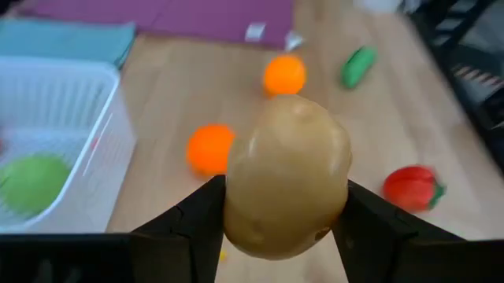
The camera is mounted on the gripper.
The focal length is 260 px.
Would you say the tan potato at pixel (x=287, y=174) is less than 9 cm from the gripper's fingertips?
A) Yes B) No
A) Yes
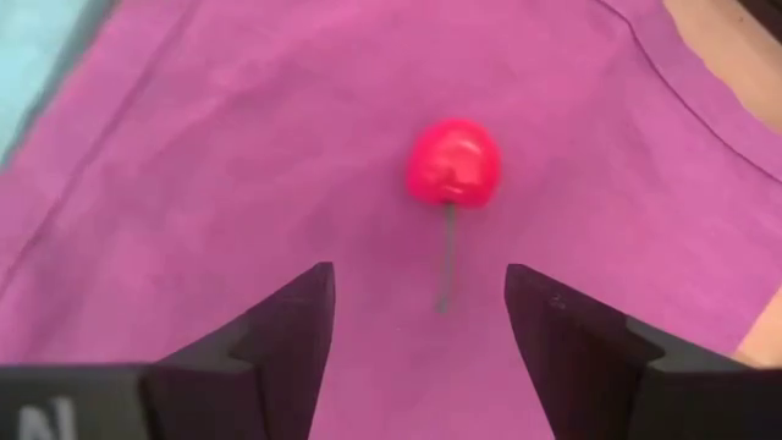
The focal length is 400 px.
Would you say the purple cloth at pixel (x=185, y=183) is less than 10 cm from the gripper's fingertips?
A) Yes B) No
A) Yes
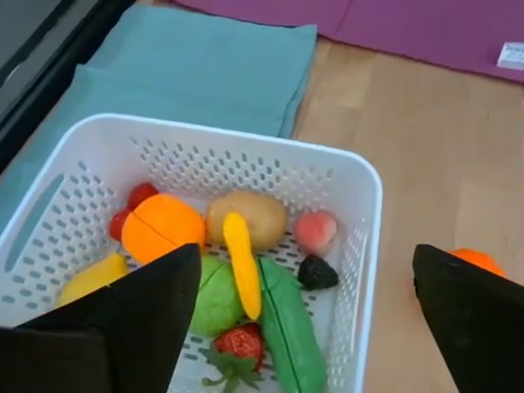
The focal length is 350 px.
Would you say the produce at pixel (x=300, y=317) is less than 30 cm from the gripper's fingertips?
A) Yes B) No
A) Yes
